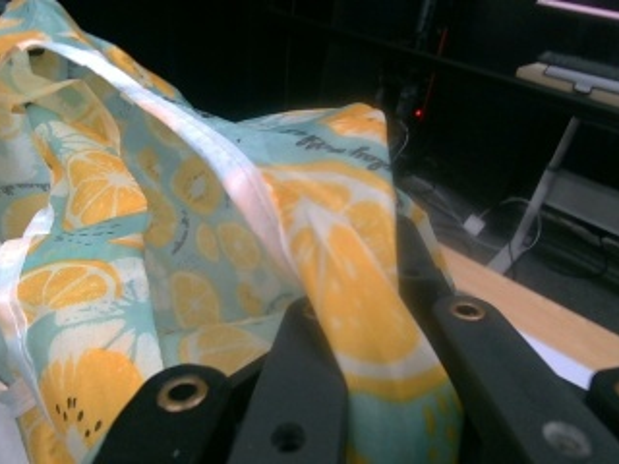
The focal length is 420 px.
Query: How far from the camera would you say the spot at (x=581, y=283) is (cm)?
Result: around 156.1cm
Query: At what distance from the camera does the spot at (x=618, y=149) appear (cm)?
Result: around 135.2cm
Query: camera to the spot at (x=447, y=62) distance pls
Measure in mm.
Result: around 1065mm
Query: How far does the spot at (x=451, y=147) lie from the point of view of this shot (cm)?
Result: around 197.5cm
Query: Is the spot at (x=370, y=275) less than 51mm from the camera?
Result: no
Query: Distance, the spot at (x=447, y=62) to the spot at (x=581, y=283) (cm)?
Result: around 106.7cm
